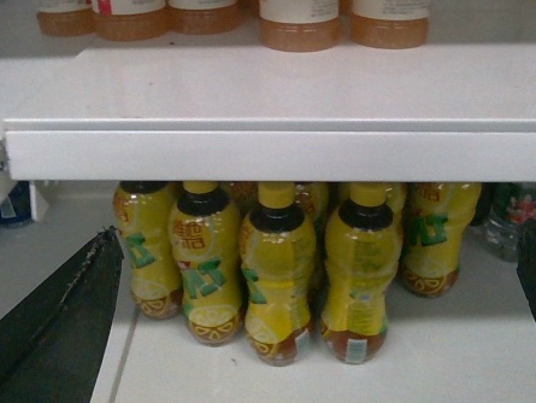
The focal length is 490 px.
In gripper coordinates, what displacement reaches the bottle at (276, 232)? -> Left by 0.004 m, down by 0.197 m, forward by 0.229 m
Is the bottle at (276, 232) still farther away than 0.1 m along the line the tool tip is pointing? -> Yes
